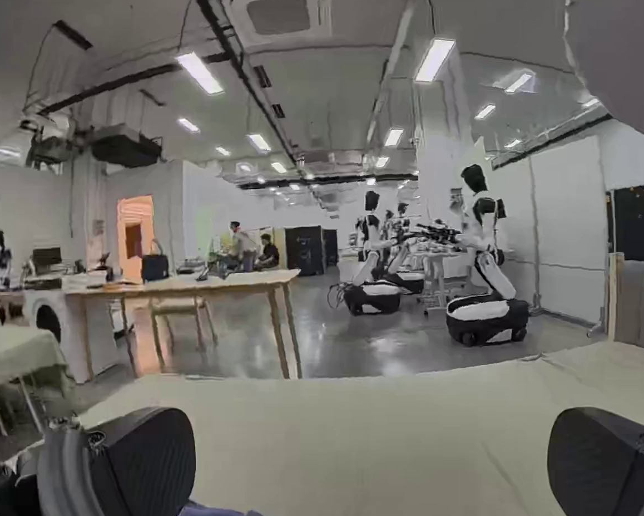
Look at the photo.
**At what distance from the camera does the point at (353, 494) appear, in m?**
0.493m

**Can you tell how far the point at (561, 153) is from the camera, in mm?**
2347mm

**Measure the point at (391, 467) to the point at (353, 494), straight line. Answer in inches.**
4.4in

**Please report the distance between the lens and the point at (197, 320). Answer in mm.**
2906mm

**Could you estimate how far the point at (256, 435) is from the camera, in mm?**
739mm

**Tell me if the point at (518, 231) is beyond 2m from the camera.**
yes

